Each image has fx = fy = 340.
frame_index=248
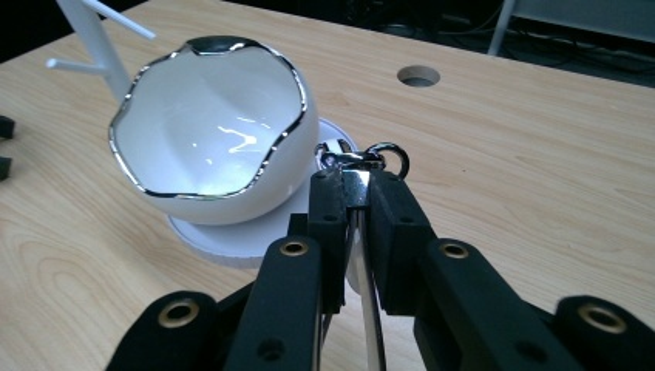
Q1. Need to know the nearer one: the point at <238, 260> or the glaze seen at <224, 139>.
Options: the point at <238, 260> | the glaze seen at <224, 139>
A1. the point at <238, 260>

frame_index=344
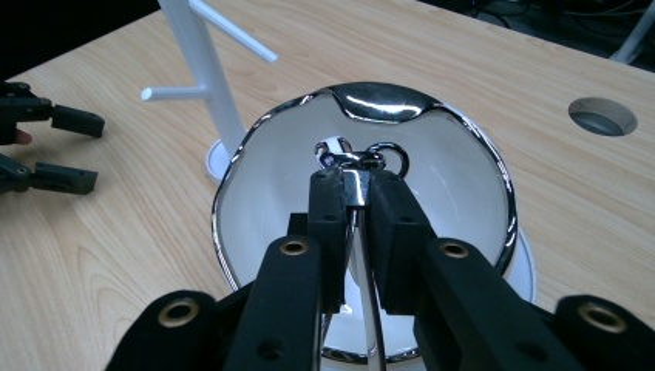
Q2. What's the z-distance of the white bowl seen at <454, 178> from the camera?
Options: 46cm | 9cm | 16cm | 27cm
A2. 16cm

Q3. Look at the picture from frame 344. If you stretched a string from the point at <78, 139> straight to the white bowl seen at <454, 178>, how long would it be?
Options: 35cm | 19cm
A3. 35cm

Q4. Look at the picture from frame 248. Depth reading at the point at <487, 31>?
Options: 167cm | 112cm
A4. 167cm

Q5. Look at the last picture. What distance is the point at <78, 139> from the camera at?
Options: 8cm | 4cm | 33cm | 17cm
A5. 33cm

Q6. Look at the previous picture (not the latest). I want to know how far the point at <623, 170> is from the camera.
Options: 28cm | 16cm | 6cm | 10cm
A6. 28cm

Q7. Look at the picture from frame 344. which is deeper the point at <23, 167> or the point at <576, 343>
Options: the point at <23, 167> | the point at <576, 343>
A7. the point at <23, 167>

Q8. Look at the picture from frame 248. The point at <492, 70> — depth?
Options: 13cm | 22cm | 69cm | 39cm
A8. 39cm

